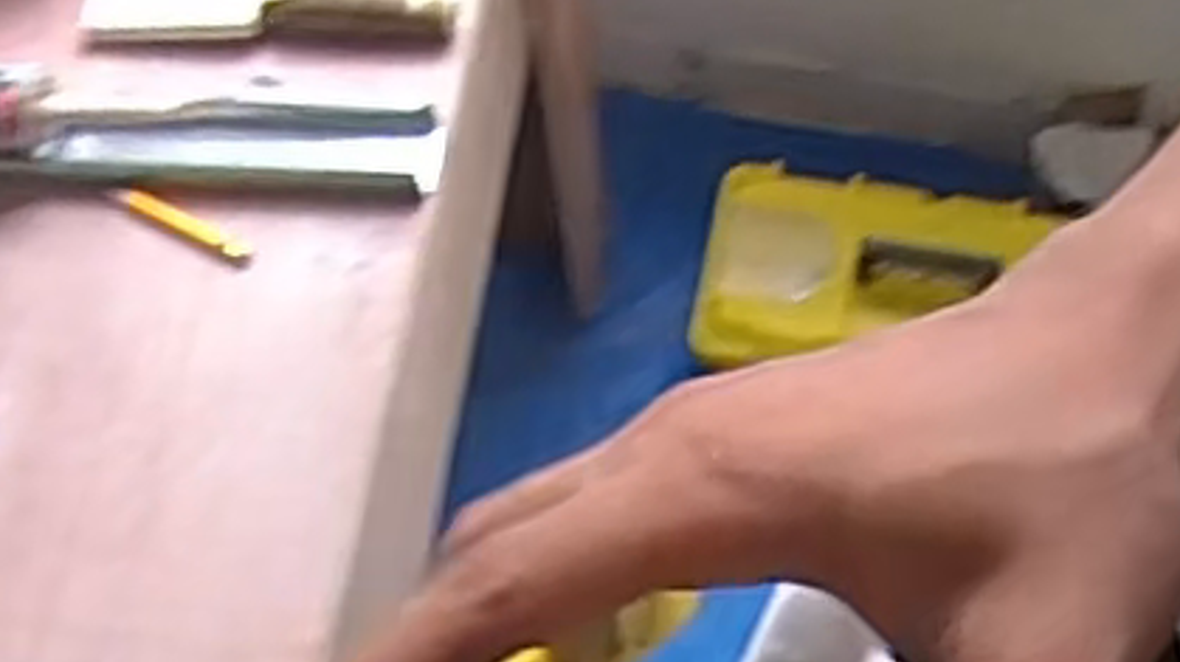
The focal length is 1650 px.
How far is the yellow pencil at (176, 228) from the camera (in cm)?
91.7
